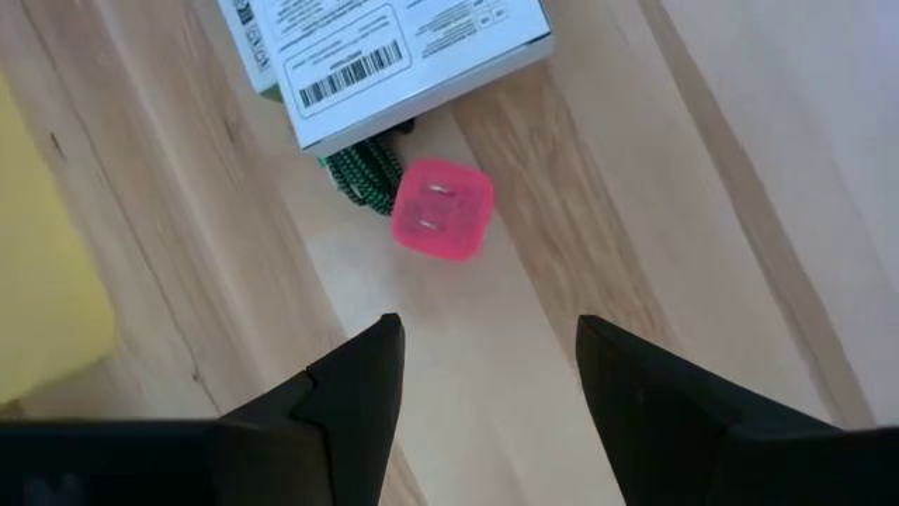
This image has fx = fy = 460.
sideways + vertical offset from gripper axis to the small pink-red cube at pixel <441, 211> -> 14 millimeters left and 15 millimeters up
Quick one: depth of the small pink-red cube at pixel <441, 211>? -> 164 millimeters
